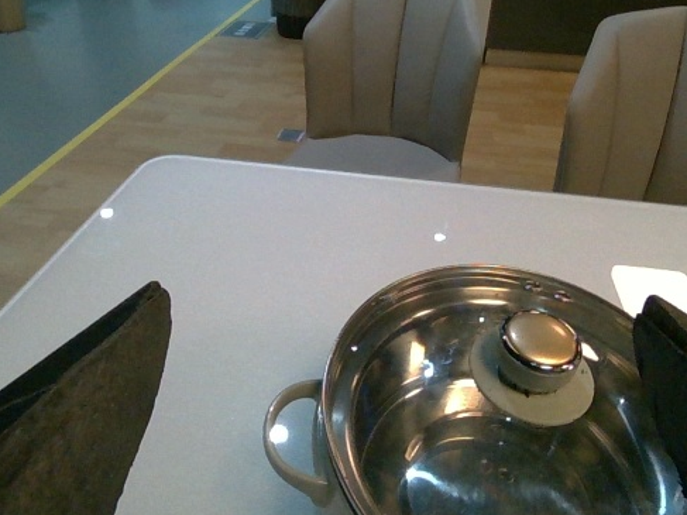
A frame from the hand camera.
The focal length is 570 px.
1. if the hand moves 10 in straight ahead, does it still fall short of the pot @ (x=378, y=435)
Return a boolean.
False
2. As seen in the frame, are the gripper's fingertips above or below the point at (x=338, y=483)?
In the frame, the gripper's fingertips are above the point at (x=338, y=483).
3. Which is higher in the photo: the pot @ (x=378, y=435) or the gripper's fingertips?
In the photo, the gripper's fingertips appear higher than the pot @ (x=378, y=435).
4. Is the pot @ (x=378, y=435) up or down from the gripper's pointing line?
Move down.
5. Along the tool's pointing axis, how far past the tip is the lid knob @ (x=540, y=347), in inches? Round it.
Around 6 in to go.
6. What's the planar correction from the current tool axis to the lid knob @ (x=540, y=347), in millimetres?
It's 95 mm right and 155 mm down.
